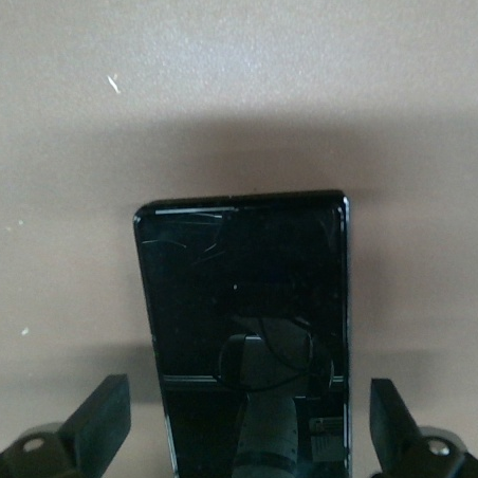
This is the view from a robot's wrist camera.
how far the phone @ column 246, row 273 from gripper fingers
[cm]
approximately 5.6 cm
